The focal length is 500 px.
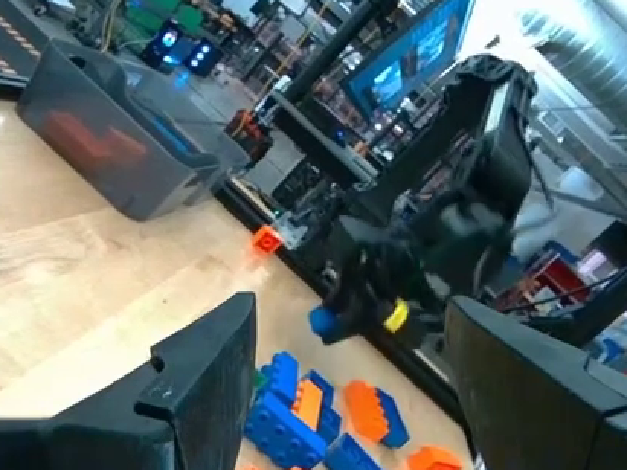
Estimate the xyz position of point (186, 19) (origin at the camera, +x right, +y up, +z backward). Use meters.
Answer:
(-1.158, 1.971, -4.488)

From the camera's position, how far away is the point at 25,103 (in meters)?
0.494

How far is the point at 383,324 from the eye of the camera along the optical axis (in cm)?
48.7

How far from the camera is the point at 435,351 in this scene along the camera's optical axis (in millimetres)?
890

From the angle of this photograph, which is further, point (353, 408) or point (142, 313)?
point (353, 408)

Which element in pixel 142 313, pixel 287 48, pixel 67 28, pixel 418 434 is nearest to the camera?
pixel 142 313

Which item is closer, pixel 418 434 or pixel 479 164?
pixel 479 164

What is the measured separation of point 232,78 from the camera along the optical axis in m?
4.673

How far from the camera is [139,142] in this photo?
49.3cm

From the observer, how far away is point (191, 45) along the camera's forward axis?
4.570 metres

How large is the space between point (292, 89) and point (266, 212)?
25.10 inches

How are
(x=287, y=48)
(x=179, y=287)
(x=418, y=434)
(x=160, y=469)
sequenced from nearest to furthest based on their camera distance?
(x=160, y=469) → (x=179, y=287) → (x=418, y=434) → (x=287, y=48)

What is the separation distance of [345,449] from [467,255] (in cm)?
20.4

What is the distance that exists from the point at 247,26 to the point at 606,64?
10.626ft

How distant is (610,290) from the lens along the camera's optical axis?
735 millimetres

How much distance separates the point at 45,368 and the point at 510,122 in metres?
0.510

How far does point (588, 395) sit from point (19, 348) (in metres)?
0.311

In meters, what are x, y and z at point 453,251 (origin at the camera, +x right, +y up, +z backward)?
(0.128, -0.015, -0.454)

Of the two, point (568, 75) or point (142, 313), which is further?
point (568, 75)

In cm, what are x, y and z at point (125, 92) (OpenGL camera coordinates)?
(-23.6, 17.9, -61.5)

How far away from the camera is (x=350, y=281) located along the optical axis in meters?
0.508

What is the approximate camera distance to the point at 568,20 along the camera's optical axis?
4459 mm

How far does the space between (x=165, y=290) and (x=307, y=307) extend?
277 millimetres
